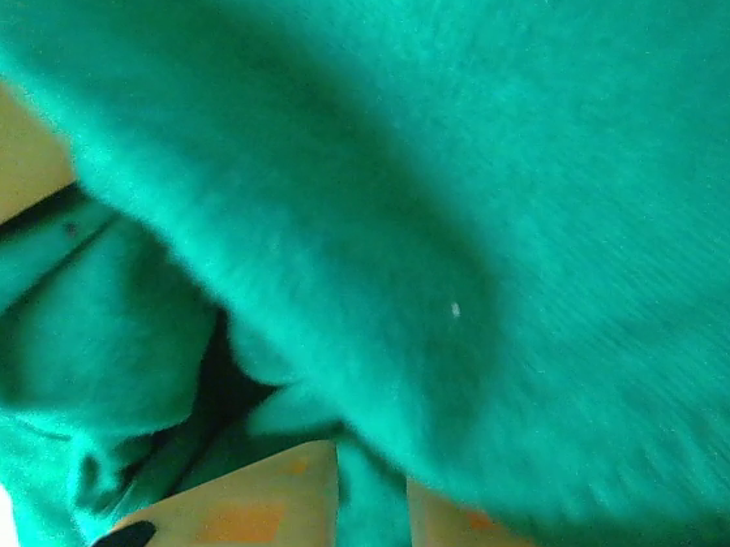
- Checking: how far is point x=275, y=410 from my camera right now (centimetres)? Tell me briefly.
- The distance from the camera to point x=275, y=410 is 13.8 cm.
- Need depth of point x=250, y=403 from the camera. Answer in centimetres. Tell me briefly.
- Point x=250, y=403 lies at roughly 14.6 cm from the camera.
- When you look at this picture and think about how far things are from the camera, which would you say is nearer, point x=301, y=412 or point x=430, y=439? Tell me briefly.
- Looking at point x=301, y=412 and point x=430, y=439, what sits nearer the lens is point x=430, y=439.
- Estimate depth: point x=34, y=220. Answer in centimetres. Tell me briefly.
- Point x=34, y=220 appears at a camera distance of 7.2 cm.
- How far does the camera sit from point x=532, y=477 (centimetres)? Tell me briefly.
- Point x=532, y=477 is at a depth of 6.2 cm.
